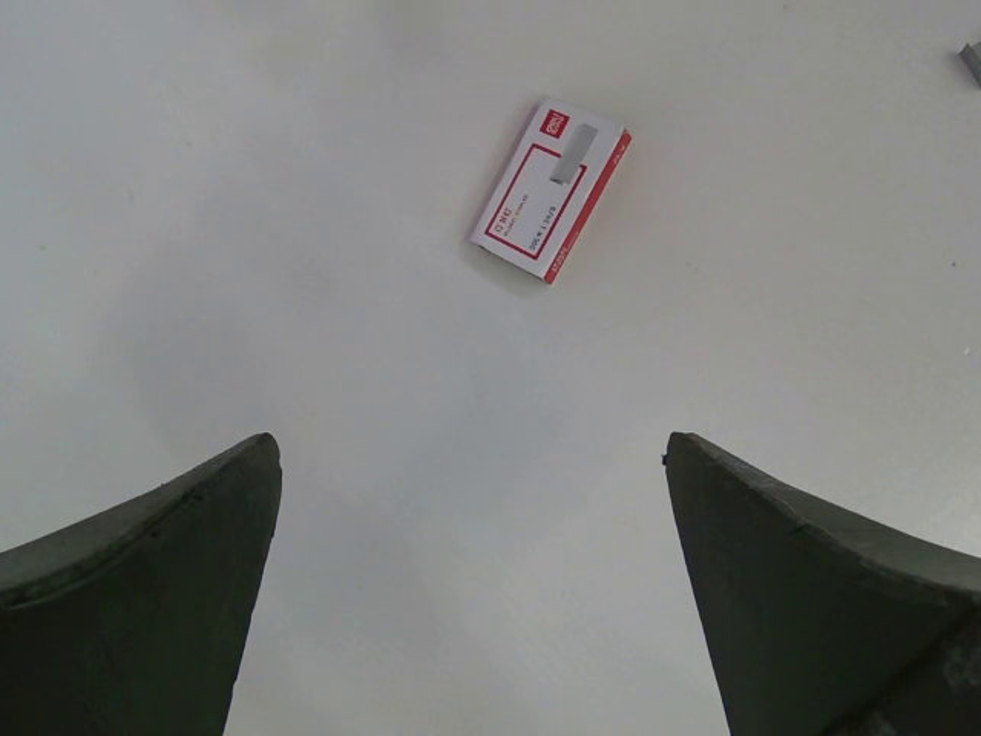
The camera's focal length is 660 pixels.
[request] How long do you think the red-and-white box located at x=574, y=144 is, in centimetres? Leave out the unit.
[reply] 6.9
